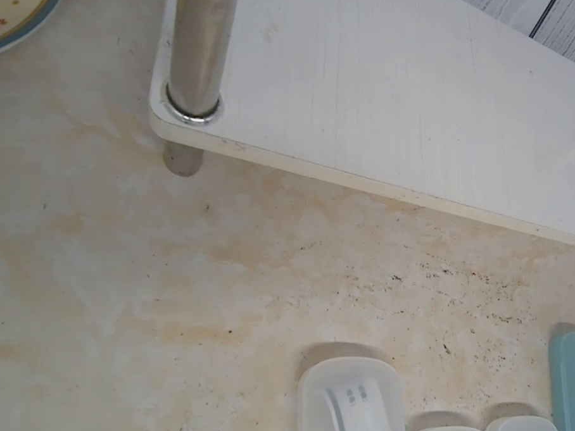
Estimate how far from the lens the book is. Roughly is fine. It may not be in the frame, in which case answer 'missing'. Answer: missing
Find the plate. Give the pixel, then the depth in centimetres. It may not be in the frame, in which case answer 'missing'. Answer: 33,11, 30 centimeters
